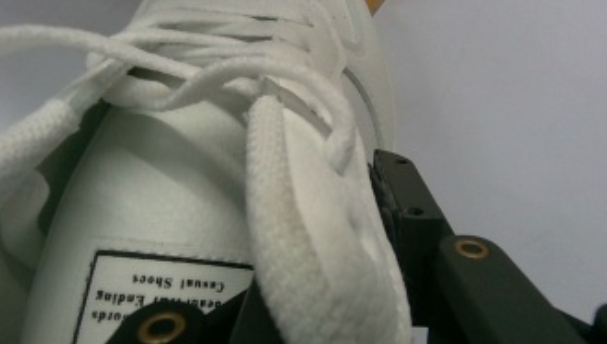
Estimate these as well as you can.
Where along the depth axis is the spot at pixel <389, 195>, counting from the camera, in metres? 0.087 metres
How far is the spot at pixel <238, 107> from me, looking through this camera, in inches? 4.0 inches
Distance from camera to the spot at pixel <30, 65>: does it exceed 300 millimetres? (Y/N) N
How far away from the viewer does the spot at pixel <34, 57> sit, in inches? 8.7 inches
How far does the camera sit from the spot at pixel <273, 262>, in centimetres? 6.1 centimetres
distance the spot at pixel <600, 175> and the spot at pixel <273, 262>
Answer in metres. 0.168 metres
